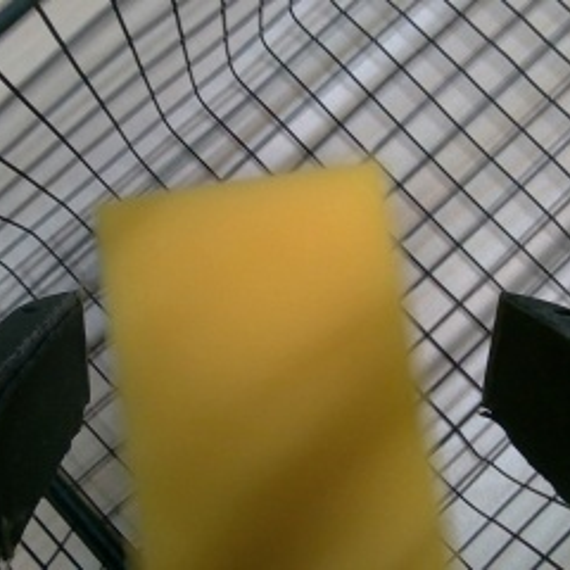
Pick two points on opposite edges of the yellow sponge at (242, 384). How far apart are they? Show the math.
Physical size ≈ 6.3 cm
Edge pixels: (123, 399), (406, 364)
Apparent size = √((406 − 123)² + (399 − 364)²) = 285 px
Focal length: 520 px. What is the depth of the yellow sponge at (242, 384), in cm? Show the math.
Depth = focal length × physical size / apparent size = 520 × 6.3 / 285 = 11.5 cm
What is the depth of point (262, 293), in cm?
11.7
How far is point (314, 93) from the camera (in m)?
0.160
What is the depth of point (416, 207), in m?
0.157
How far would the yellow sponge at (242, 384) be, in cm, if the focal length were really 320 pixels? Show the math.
Depth = focal length × physical size / apparent size = 320 × 6.3 / 285 = 7.1 cm
